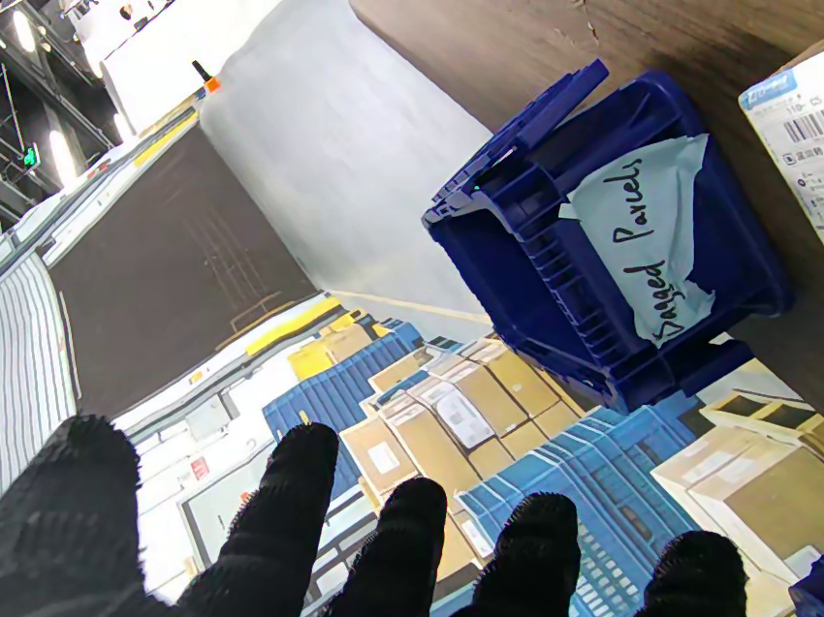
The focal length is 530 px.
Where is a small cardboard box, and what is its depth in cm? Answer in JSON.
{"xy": [386, 466], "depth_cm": 58.5}
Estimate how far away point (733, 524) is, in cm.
48.2
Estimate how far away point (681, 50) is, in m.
0.325
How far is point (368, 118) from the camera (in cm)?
82.6
